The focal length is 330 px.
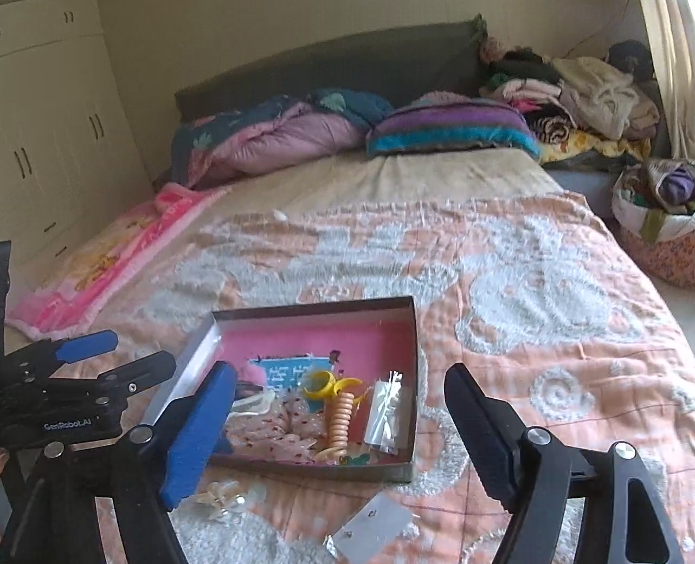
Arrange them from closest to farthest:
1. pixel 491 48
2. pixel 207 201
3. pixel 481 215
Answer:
pixel 481 215 < pixel 207 201 < pixel 491 48

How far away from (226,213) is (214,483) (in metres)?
0.903

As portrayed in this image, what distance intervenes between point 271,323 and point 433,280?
0.804ft

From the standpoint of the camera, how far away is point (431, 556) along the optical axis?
19.0 centimetres

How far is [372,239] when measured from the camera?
25.13 inches

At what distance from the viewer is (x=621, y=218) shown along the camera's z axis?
103.3cm

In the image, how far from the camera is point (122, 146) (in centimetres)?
225.6

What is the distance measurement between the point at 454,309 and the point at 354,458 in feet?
0.776

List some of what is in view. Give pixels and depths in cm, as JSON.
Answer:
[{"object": "grey card", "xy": [372, 528], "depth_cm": 21.6}]

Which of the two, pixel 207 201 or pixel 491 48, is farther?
pixel 491 48

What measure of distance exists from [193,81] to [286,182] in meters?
1.764

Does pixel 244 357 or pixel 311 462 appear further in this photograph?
pixel 244 357

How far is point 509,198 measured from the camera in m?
0.631

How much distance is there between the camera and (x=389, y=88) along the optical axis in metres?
1.712

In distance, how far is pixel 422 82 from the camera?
65.11 inches

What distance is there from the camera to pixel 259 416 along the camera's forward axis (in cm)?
30.6

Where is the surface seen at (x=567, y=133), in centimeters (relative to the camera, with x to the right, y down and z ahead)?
(99.9, -67.1, 115.4)

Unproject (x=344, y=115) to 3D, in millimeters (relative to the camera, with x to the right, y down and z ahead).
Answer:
(-9, -673, 1226)
